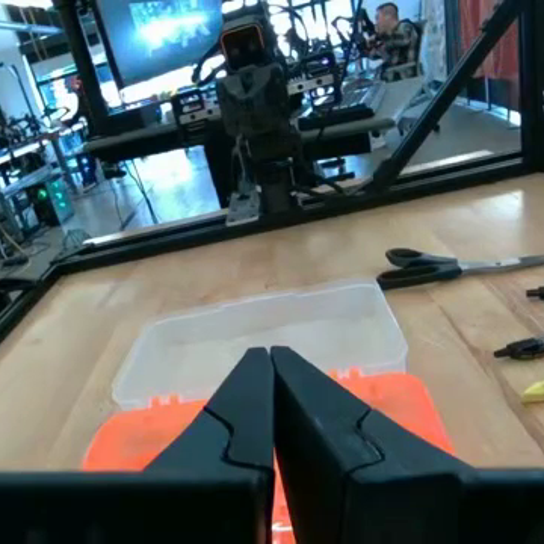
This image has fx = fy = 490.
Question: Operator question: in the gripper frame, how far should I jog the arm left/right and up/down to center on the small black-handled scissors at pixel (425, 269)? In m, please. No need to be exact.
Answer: 0.20 metres to the right / 0.10 metres down

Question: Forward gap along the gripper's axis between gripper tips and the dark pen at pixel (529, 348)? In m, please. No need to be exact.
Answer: 0.22 metres

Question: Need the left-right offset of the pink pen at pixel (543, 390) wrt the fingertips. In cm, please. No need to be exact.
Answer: 20 centimetres to the right

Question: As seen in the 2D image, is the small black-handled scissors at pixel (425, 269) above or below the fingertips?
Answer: Above

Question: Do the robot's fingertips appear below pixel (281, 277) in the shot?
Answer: Yes

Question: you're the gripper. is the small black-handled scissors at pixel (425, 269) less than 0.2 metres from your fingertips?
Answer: No

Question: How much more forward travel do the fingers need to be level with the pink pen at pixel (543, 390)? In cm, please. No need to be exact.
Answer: 17 centimetres

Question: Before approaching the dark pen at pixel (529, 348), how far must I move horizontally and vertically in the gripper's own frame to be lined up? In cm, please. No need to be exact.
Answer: 21 centimetres to the right / 11 centimetres down

